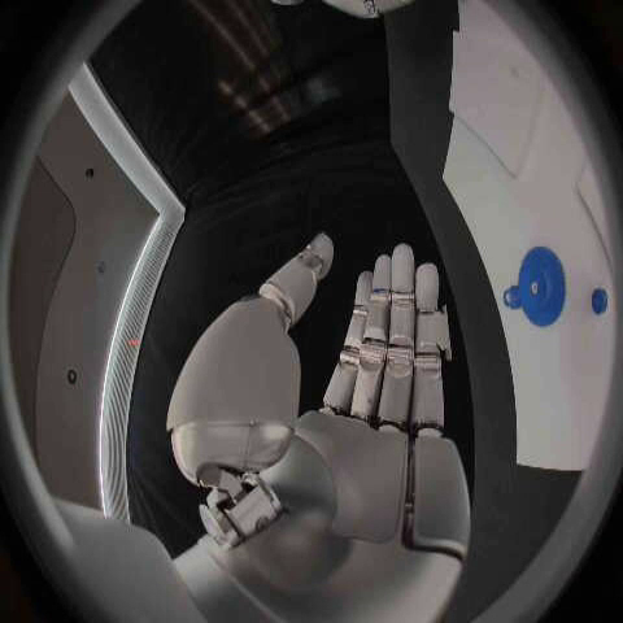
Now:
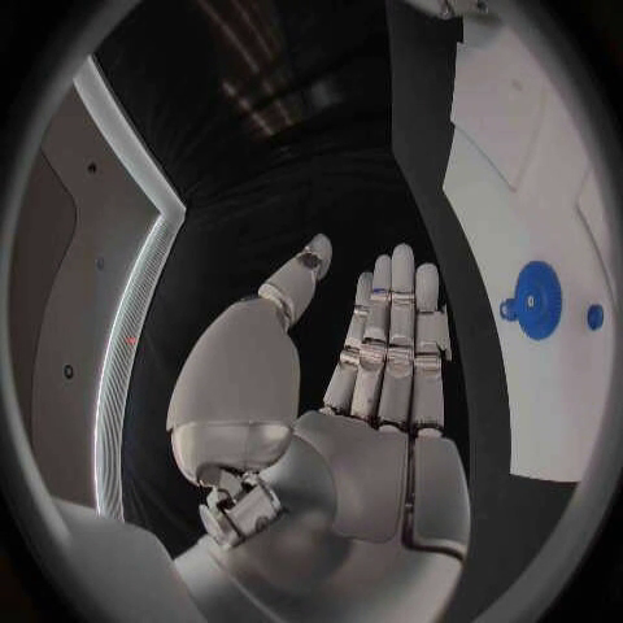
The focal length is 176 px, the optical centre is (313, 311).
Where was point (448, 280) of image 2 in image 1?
[449, 271]
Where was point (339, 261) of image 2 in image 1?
[340, 260]
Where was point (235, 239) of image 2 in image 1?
[235, 238]
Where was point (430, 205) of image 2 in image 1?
[430, 196]
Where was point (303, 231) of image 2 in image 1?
[303, 230]
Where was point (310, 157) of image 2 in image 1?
[309, 153]
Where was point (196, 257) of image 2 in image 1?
[196, 257]
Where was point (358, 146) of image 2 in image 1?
[357, 140]
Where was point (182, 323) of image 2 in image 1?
[183, 324]
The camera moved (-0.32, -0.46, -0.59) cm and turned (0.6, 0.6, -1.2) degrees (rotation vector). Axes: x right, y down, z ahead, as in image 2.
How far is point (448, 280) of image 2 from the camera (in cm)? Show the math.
Same point in image 1: (449, 271)
Lens distortion: too large to triangulate
Depth by eye ~ 30.9 cm
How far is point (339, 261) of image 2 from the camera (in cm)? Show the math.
Same point in image 1: (340, 260)
Lens distortion: too large to triangulate
Depth by eye ~ 67.7 cm
